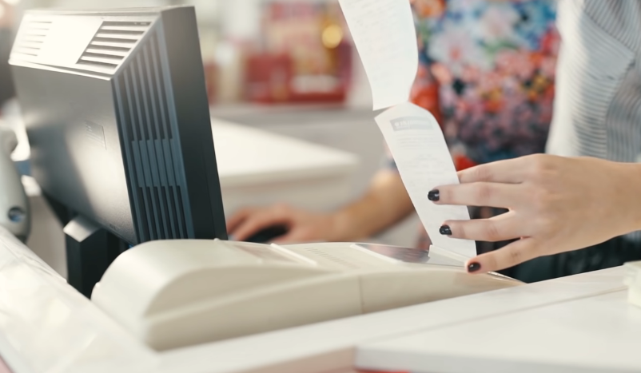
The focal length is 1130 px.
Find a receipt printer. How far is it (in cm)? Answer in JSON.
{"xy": [270, 285], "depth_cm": 91.0}
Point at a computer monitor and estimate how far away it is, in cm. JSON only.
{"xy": [120, 119], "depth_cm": 98.8}
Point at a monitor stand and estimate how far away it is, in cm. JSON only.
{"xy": [89, 252], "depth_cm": 114.5}
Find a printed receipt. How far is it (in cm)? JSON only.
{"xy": [424, 169], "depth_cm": 101.4}
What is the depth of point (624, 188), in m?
1.061
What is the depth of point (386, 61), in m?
0.988
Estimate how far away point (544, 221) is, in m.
1.005
